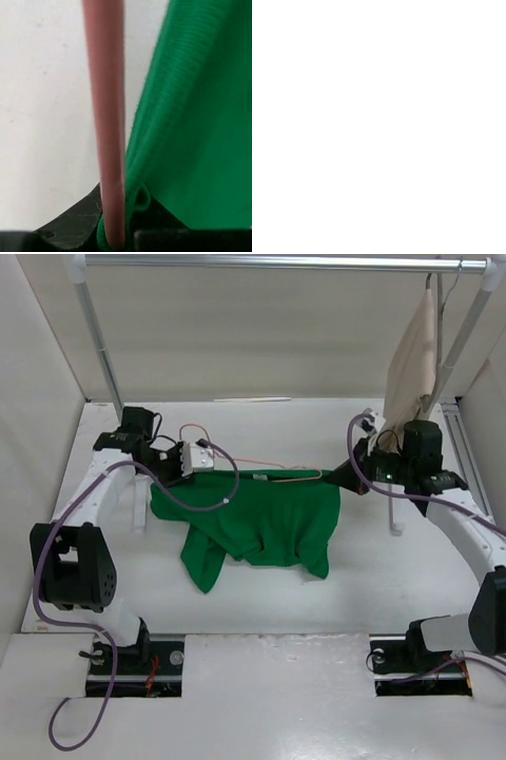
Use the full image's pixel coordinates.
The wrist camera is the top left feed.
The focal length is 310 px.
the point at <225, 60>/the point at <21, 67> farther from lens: the point at <21, 67>
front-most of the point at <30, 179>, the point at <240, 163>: the point at <240, 163>
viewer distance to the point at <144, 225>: 0.08 meters
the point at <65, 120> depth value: 0.31 meters
